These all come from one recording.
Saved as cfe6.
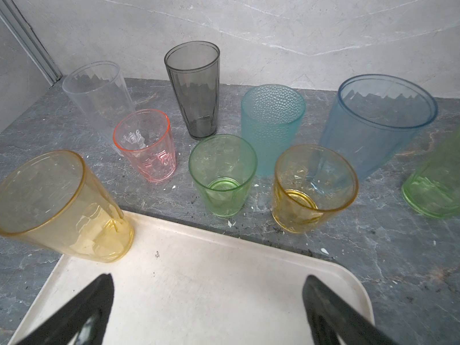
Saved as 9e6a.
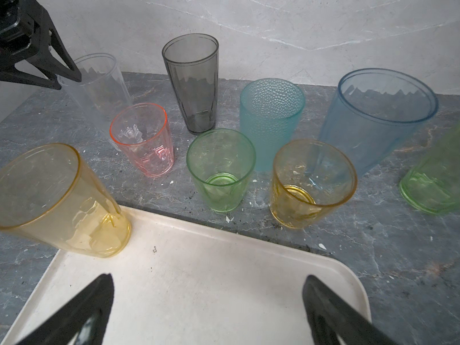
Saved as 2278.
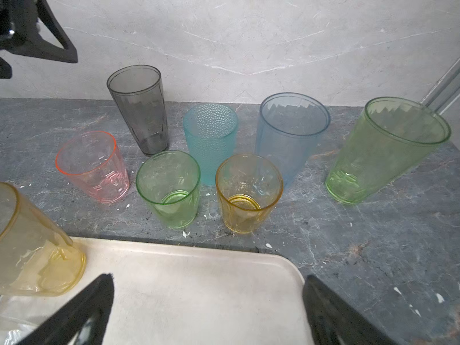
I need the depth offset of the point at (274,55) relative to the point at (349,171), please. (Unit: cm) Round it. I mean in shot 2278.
14
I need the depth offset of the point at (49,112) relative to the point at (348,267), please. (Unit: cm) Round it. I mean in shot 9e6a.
17
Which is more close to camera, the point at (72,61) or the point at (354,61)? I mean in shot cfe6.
point at (354,61)
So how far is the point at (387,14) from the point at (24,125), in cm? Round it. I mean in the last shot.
81
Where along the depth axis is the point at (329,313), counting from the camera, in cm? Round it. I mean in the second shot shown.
8
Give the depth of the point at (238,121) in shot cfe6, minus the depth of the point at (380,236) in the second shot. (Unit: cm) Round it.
13
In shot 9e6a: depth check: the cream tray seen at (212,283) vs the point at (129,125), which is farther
point at (129,125)
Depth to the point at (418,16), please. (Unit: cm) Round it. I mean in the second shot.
36
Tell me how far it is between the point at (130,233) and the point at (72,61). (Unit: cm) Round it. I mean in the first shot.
59
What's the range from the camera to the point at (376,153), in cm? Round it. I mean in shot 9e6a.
22
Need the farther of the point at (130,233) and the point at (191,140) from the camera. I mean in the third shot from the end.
point at (191,140)
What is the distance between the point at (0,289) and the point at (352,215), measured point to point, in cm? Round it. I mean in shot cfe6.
50
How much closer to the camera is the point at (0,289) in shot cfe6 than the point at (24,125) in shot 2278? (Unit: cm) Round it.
18
